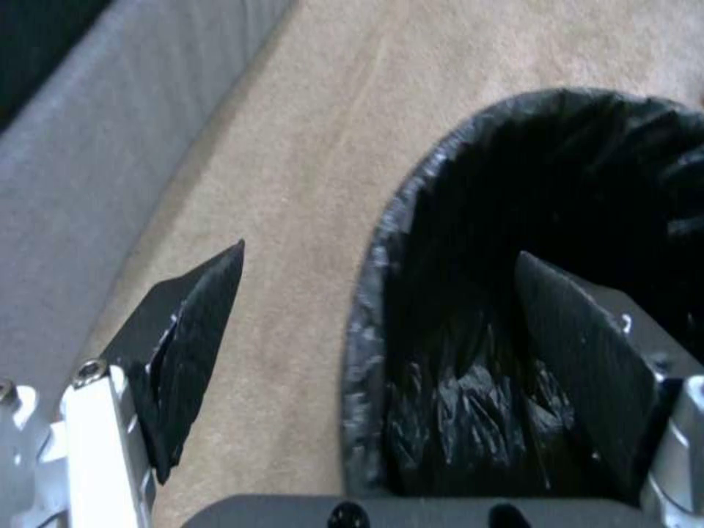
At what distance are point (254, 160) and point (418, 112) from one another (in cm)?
25.1

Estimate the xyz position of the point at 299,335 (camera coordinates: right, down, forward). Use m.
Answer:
(-0.061, 0.065, 0.430)

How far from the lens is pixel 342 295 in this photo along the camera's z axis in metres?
0.449

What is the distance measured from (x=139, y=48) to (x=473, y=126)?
33.9 centimetres

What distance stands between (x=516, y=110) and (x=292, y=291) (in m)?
0.311

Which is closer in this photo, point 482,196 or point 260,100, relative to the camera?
point 482,196

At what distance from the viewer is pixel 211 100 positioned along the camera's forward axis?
49.5 cm

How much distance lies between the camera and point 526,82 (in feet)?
1.910

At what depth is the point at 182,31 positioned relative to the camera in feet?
1.326

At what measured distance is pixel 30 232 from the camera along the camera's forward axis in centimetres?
30.5

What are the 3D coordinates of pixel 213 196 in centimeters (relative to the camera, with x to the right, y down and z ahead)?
(-18.4, -6.7, 48.1)

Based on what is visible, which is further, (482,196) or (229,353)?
(229,353)

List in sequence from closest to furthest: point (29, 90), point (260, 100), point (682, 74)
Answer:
point (29, 90)
point (260, 100)
point (682, 74)

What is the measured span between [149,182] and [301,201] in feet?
0.609

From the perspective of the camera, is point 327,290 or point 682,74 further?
point 682,74

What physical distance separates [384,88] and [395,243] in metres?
0.438

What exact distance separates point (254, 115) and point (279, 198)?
0.379ft

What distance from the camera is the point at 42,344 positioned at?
1.139 ft

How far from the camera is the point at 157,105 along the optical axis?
40.2 centimetres

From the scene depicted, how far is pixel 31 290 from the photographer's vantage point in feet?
1.055

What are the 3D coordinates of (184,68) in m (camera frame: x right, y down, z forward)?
(-0.198, -0.173, 0.425)

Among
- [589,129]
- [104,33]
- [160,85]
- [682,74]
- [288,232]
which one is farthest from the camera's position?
[682,74]

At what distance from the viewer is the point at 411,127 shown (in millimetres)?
540
